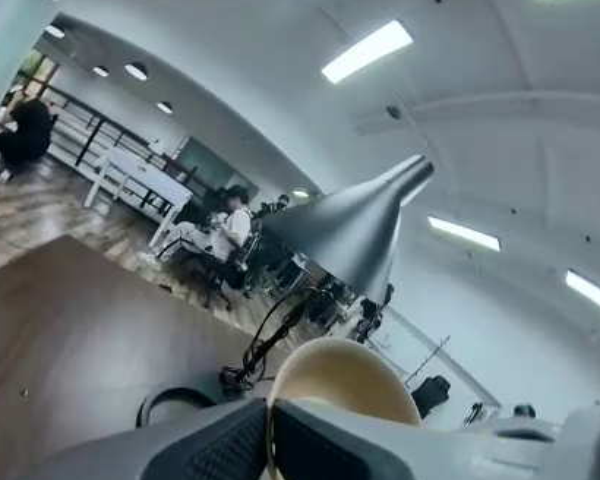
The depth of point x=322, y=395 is 0.13 m.
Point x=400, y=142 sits 3.26 m from the camera.
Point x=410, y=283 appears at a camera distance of 4.16 m.
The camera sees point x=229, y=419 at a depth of 0.07 m.
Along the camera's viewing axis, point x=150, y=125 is 3.31 m out.
